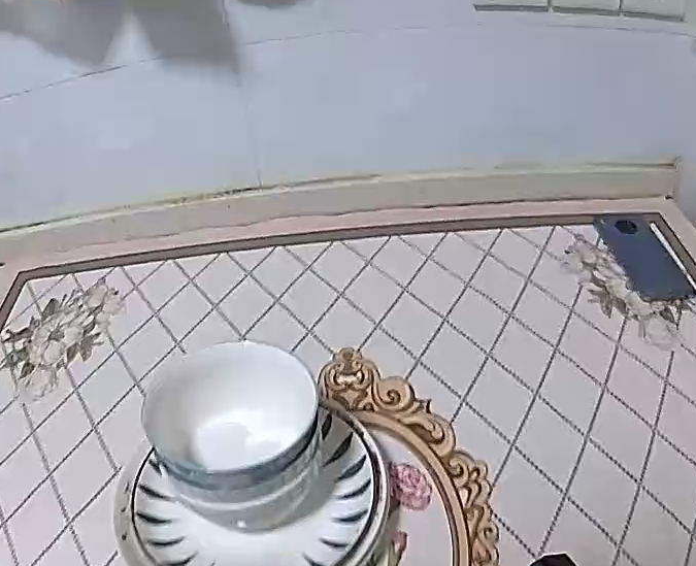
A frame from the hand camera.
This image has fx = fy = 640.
blue phone visible	Yes
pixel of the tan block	Tan block not found
